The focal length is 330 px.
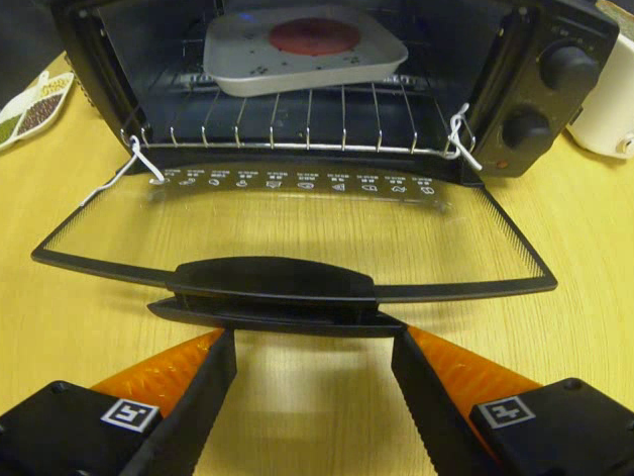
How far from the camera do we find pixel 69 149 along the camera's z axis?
27.2 cm

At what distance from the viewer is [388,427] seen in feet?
0.556

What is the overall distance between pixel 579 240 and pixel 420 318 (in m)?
0.181

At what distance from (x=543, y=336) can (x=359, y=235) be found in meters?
0.167

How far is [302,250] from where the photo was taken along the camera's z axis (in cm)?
22.6

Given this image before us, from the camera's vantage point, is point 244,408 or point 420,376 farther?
point 244,408

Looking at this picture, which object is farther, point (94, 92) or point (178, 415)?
point (94, 92)

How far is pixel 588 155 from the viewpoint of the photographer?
28.8 cm

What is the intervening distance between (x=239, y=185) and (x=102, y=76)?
13.0 centimetres

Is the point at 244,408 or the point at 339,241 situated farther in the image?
the point at 339,241

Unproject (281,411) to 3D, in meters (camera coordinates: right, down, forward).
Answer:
(-0.022, 0.123, 0.176)

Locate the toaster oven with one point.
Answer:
(330, 52)

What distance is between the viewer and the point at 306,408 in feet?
0.582

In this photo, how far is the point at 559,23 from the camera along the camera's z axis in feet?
0.357

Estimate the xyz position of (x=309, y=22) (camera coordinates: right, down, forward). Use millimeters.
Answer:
(-8, -242, 261)

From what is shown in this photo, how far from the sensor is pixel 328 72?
208 mm

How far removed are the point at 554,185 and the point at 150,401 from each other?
1.178ft

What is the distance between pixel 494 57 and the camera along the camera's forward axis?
15.4cm
